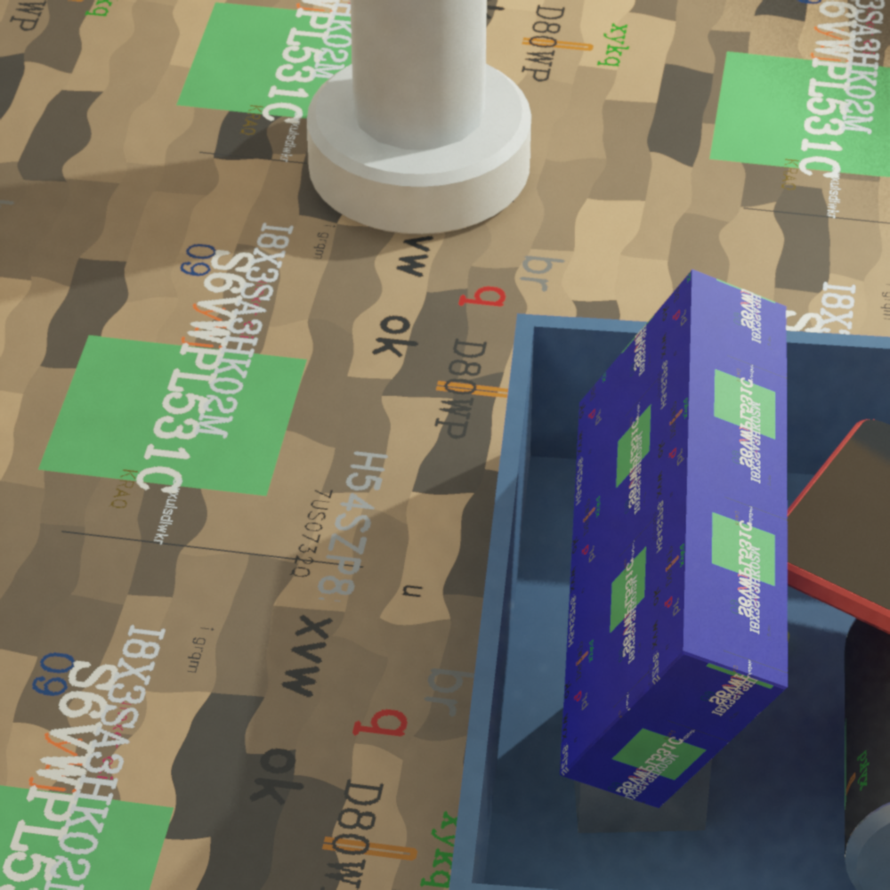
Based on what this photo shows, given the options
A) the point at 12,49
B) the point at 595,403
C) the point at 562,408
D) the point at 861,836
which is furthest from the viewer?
the point at 12,49

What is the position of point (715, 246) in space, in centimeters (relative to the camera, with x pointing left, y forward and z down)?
(-12.3, 138.1, -9.0)

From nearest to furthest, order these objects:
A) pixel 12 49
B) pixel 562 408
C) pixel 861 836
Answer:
1. pixel 861 836
2. pixel 562 408
3. pixel 12 49

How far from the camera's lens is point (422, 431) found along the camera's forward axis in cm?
129.1

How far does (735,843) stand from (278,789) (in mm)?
172

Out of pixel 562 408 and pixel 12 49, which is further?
pixel 12 49

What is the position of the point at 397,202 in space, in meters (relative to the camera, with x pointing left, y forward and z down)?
(0.021, 1.370, -0.109)

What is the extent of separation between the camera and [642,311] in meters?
1.348

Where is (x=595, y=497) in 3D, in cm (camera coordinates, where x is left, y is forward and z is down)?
(-5.6, 112.5, 2.0)

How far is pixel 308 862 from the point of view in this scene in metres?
1.120

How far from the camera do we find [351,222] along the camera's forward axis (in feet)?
4.570

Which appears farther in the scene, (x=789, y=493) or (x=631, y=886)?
(x=789, y=493)

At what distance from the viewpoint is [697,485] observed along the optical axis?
3.448 ft

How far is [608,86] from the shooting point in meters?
1.469

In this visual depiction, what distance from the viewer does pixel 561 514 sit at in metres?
1.249

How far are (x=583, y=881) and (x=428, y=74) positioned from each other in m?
0.405

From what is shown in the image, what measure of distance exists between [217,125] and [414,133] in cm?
12.2

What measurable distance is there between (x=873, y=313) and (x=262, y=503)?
0.955 ft

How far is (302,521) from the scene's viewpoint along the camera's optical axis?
1.251 m

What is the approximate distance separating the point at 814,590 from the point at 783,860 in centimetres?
11.5

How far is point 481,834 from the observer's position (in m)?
1.062

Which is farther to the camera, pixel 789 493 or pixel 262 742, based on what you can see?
pixel 789 493

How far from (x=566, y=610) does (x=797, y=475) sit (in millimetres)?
125
